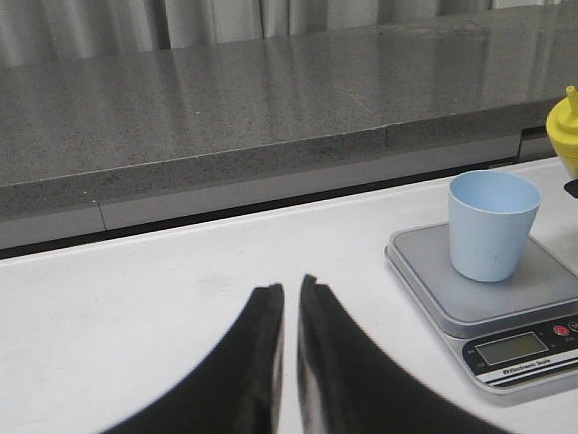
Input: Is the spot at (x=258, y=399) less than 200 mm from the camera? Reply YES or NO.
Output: YES
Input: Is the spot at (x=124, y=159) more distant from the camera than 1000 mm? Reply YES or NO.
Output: NO
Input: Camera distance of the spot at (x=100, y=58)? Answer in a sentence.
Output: From the viewpoint of this photo, the spot at (x=100, y=58) is 1072 mm away.
